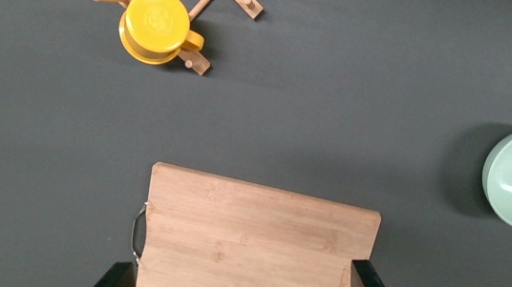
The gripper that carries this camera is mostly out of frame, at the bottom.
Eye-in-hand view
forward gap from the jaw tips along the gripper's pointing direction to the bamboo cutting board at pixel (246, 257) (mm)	372
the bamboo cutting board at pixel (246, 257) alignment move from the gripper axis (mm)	left by 21 / down by 138
